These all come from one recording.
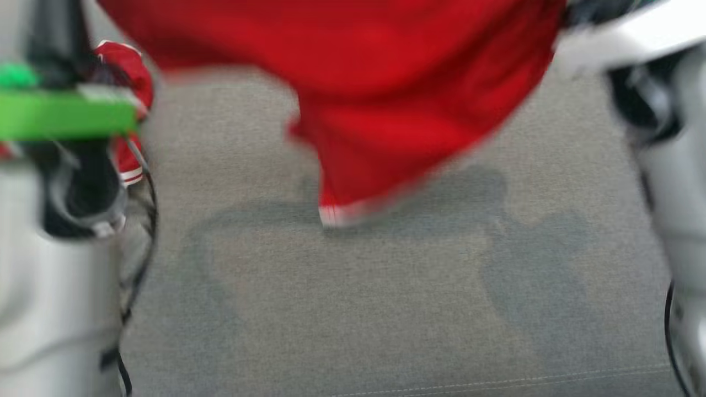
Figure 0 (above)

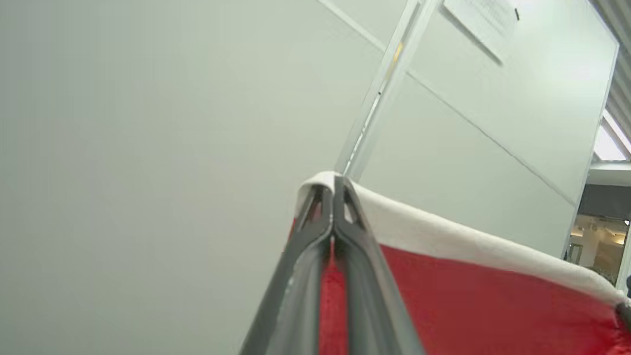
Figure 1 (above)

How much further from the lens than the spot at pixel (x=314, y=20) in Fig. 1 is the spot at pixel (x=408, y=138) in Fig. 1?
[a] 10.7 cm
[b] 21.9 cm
[a]

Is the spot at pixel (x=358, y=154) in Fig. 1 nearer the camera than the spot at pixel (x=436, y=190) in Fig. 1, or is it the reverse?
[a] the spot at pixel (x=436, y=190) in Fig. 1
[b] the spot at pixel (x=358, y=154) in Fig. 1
[b]

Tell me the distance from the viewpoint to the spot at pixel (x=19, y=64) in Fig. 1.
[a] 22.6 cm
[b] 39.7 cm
[b]

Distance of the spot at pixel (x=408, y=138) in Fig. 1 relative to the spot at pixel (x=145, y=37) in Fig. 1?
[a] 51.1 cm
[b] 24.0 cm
[a]

